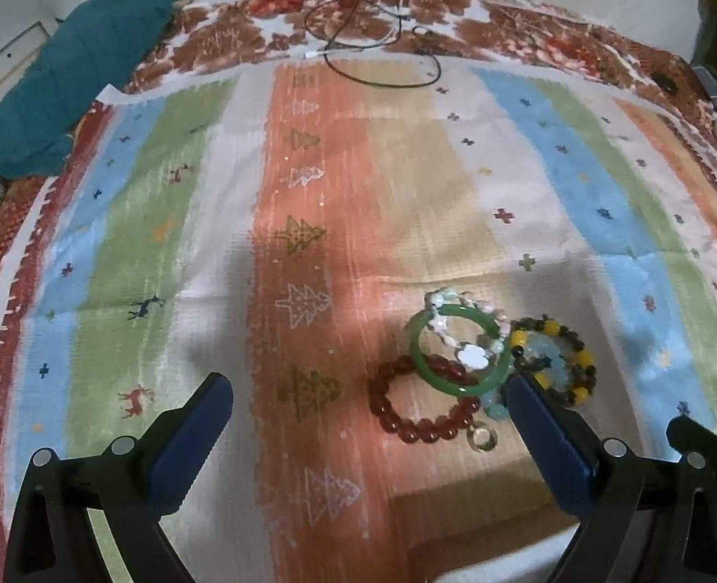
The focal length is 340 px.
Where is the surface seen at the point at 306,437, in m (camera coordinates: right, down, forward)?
(-0.033, 0.093, 0.200)

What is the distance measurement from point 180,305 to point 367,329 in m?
0.149

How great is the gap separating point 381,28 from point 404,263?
54.0 centimetres

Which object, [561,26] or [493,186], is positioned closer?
[493,186]

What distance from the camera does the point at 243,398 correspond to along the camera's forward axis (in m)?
0.212

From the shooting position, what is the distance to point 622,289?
25.4 cm

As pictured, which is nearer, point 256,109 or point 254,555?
point 254,555

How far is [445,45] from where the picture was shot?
50.1cm

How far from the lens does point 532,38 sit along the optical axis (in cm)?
53.4

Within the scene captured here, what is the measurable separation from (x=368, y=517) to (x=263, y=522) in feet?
0.213

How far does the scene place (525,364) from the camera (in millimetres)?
228

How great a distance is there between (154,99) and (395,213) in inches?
18.27

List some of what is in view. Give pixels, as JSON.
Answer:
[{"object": "quilted teal cloth", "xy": [61, 83]}]

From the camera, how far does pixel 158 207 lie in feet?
0.983

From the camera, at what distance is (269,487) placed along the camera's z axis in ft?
0.597

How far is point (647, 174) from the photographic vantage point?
357 millimetres

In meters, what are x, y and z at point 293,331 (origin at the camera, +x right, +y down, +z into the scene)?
(-0.046, 0.029, 0.239)

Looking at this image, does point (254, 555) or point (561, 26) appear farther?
point (561, 26)
